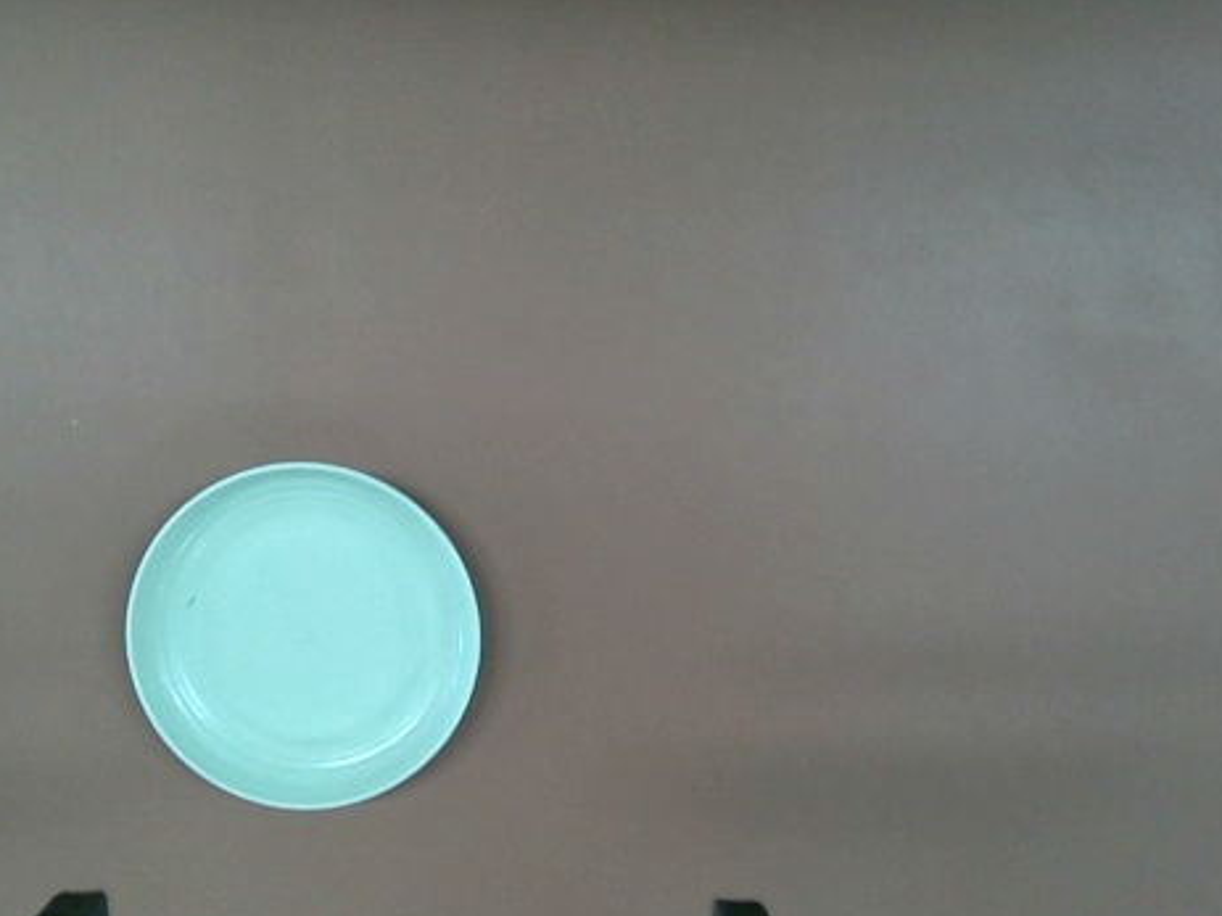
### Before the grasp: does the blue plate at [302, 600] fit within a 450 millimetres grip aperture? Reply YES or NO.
YES

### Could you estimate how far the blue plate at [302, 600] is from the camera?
approx. 590 millimetres

